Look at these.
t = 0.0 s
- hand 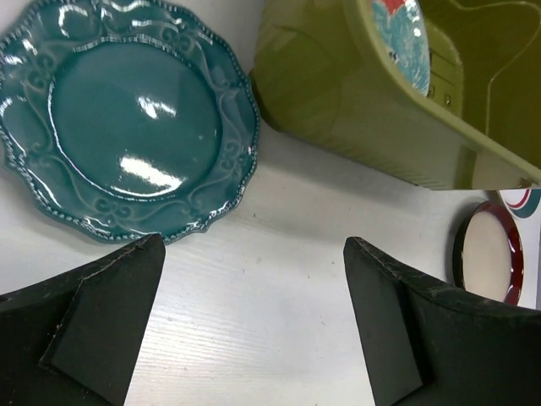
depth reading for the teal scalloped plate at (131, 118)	27 cm
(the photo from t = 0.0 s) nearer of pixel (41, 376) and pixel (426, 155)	pixel (41, 376)
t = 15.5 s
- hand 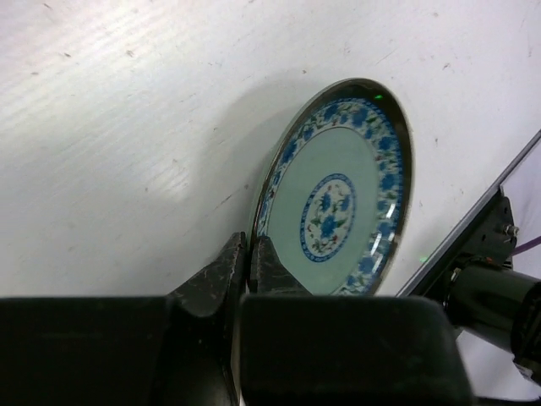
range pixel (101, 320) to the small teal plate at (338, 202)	19 cm
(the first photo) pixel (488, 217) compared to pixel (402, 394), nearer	pixel (402, 394)
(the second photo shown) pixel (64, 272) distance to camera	15 cm
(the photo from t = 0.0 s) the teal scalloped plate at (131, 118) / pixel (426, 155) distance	26 cm
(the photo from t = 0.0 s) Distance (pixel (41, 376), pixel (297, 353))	31 cm
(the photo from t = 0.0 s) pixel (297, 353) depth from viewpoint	35 cm
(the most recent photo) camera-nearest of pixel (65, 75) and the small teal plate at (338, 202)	pixel (65, 75)
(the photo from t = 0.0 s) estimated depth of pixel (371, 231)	42 cm
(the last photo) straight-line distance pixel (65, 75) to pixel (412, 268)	27 cm
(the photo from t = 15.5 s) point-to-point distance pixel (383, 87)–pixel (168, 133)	12 cm
